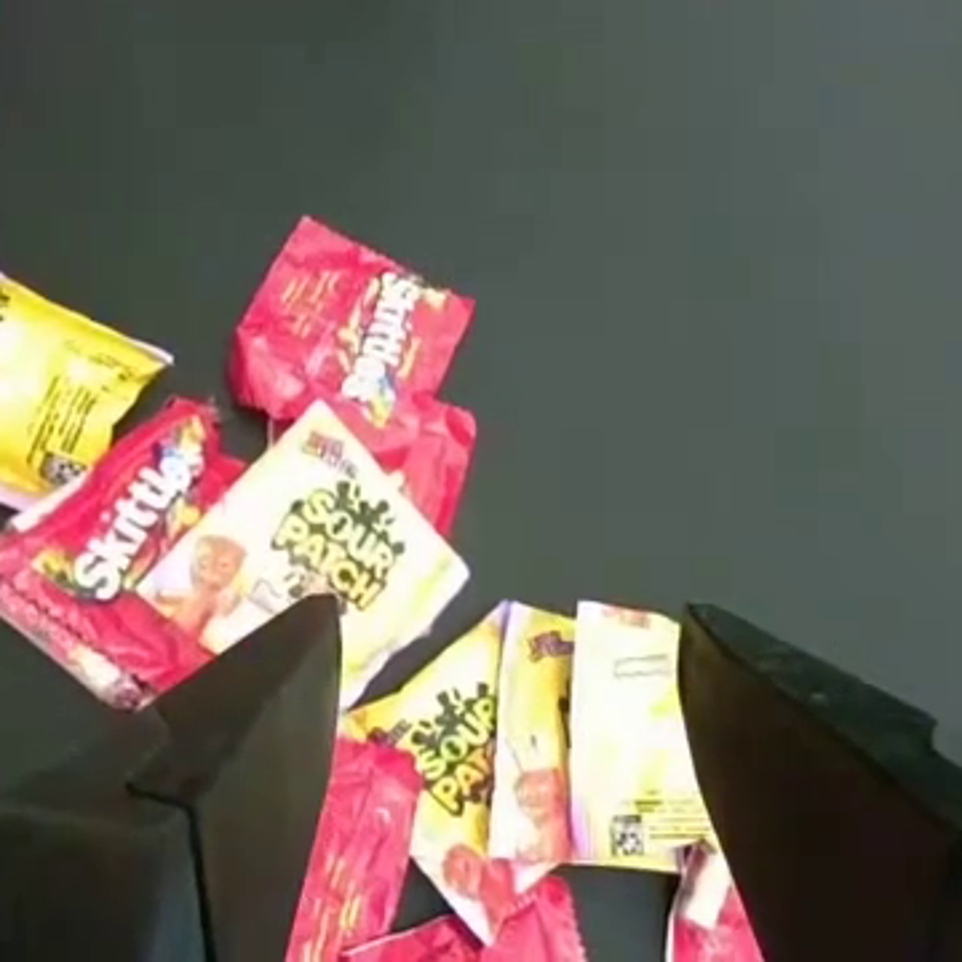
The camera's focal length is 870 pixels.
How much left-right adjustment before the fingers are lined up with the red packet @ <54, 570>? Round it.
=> Left by 5 inches
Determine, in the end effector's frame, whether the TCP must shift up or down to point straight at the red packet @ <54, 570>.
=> Down
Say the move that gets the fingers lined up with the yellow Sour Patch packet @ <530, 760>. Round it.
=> Right by 1 inch, down by 5 inches
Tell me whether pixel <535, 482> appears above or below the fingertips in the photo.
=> Above
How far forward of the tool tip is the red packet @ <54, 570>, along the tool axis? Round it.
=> 5 inches
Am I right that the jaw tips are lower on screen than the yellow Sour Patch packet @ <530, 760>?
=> No
